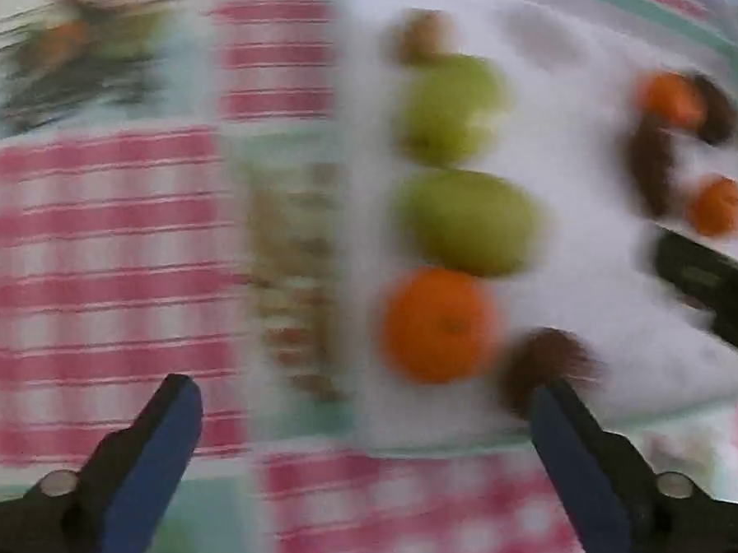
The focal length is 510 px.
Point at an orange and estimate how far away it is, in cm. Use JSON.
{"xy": [436, 333], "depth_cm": 15.9}
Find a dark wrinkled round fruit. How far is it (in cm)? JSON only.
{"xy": [547, 355], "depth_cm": 16.9}
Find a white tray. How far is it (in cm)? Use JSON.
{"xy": [560, 144], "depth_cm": 23.4}
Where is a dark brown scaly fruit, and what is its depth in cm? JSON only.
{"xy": [651, 159], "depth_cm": 22.0}
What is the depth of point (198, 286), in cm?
17.6
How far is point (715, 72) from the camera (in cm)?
30.0
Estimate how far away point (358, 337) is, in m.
0.182
